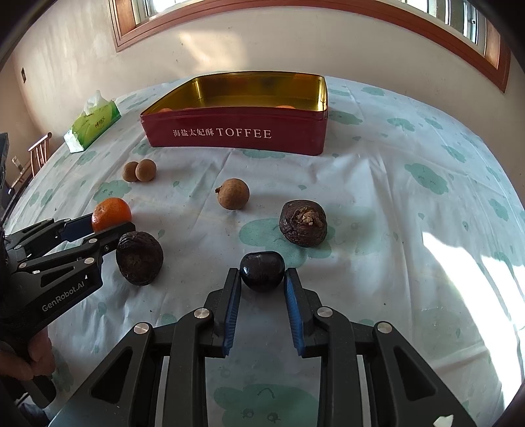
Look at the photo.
If the camera were centred on the small dark glossy fruit near (261,269) and should pan to centre the bright orange mandarin near (114,211), which pan direction would be an error, left or right?
Options: left | right
right
Is the list [the bright orange mandarin near (114,211), the small dark glossy fruit near (261,269)] already sorted by image x from smallest to largest, with x growing rightward?
Options: yes | no
yes
